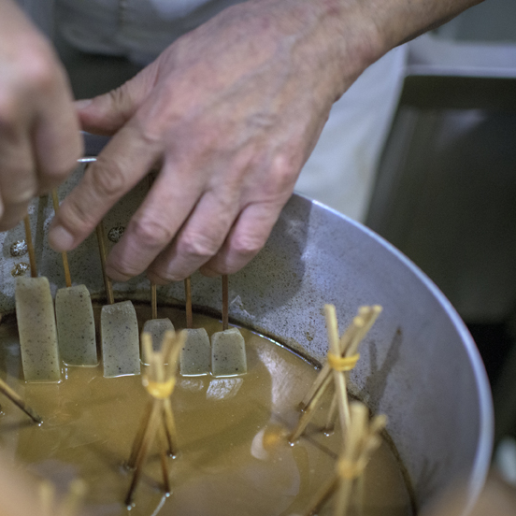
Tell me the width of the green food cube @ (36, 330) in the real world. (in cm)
2.6 cm

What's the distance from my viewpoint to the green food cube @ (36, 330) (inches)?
21.7 in

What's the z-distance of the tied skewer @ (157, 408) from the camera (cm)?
44.2 cm

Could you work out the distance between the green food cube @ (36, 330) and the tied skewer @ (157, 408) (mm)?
141 mm

